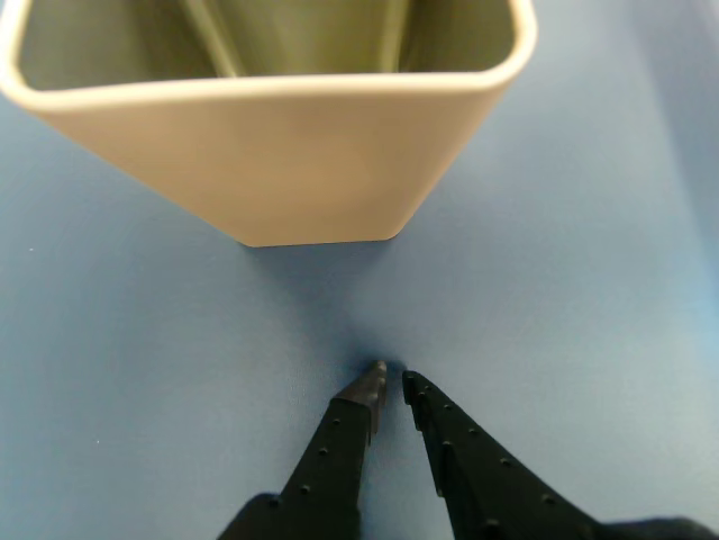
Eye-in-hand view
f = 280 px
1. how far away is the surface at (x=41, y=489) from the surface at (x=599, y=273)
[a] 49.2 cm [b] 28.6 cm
[b] 28.6 cm
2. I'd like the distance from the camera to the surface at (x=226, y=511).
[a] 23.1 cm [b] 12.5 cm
[b] 12.5 cm
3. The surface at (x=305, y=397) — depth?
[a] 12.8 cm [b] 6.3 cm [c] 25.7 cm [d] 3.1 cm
[a] 12.8 cm
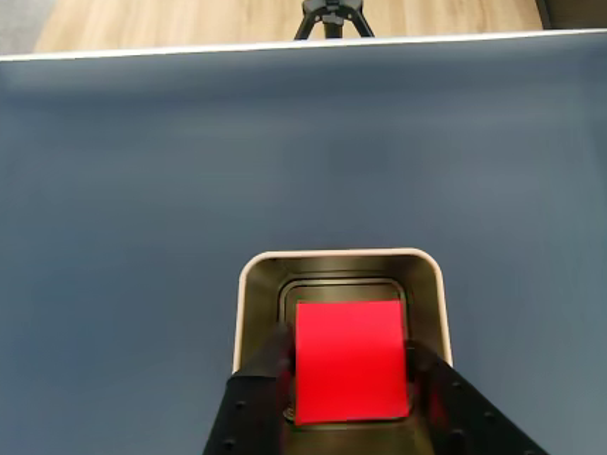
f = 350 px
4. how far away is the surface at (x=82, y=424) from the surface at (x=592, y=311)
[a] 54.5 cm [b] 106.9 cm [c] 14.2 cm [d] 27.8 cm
[d] 27.8 cm
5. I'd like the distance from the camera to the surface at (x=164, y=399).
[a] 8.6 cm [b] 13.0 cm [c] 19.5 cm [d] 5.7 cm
[c] 19.5 cm
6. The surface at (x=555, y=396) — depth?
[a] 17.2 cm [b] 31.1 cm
[a] 17.2 cm
